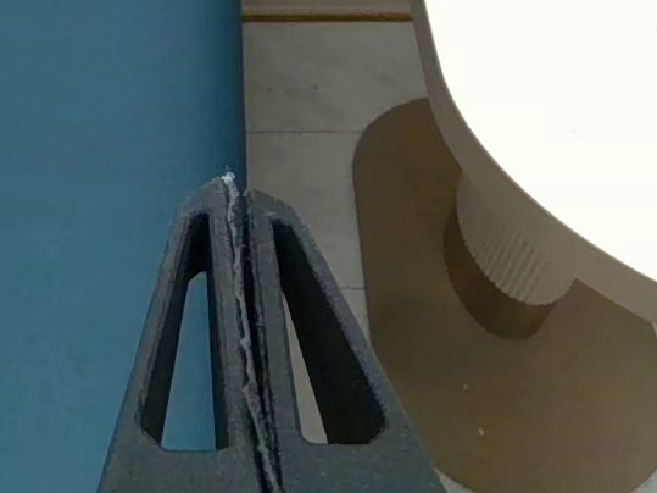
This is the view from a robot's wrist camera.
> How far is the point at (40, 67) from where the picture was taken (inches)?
31.4 in
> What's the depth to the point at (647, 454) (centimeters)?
116.3 cm
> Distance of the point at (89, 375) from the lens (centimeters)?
59.7 cm
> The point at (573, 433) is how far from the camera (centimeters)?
116.4 cm
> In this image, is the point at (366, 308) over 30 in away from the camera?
Yes
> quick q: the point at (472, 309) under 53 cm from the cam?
No
